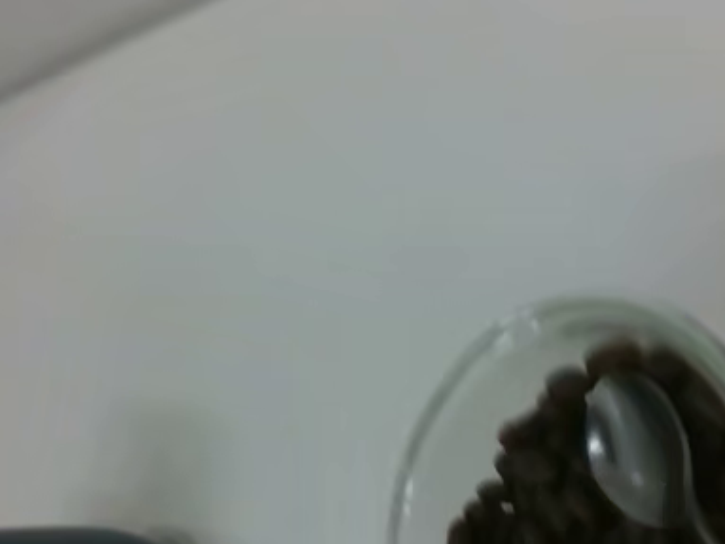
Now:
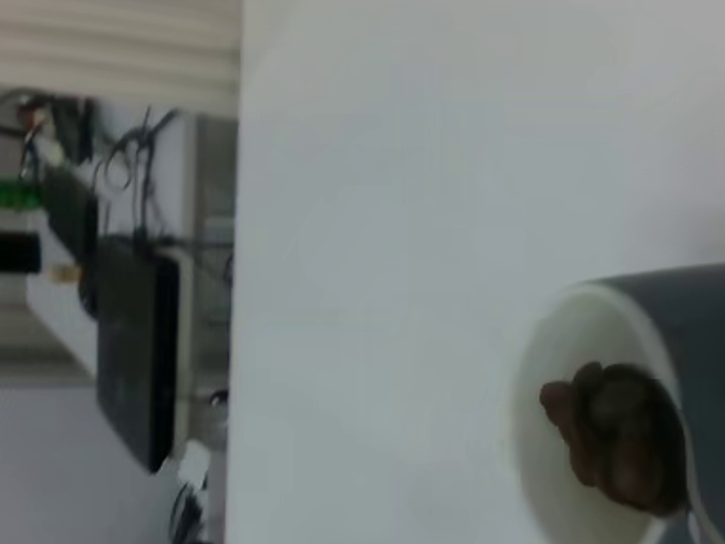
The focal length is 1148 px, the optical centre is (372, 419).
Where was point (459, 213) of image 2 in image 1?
out of view
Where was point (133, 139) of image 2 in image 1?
out of view
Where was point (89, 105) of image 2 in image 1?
out of view
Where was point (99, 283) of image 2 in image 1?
out of view
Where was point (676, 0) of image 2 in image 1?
[84, 346]
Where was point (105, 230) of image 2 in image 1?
out of view
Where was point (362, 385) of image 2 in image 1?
out of view
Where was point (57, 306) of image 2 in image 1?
out of view
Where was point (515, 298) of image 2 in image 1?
out of view
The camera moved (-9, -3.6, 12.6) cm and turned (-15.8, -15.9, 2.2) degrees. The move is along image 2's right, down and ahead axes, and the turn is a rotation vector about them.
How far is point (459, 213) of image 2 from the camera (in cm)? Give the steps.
Match in image 1: out of view, so can't triangulate
Depth ~ 53.4 cm
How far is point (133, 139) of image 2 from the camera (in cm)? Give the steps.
Match in image 1: out of view, so can't triangulate
Depth ~ 144.4 cm
